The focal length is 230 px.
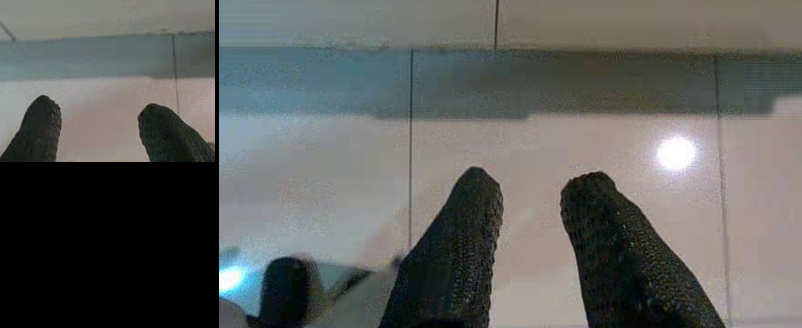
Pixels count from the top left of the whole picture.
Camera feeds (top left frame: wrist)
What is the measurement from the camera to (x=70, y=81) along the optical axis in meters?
0.64

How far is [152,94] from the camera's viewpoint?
644 millimetres

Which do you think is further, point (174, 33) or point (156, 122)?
point (174, 33)

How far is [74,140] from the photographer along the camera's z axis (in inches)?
24.15

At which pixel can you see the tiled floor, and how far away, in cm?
[97, 102], 63.3 cm

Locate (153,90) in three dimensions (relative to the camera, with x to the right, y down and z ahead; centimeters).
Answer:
(12.3, 2.8, 64.6)

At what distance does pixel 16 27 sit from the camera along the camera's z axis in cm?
50.2

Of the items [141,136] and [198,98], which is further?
[198,98]

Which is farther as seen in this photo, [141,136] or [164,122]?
[141,136]

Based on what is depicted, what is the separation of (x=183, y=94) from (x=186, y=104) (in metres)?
0.03

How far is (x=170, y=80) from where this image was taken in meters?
0.65

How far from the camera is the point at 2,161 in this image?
62 mm

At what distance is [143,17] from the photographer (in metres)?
0.49

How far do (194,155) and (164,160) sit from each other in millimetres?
14

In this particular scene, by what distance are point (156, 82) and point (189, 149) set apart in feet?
1.93

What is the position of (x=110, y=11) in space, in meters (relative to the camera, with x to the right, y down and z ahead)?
(0.005, -0.128, 0.450)

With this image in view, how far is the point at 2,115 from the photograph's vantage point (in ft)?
2.01

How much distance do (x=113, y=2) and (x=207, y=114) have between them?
40.9cm
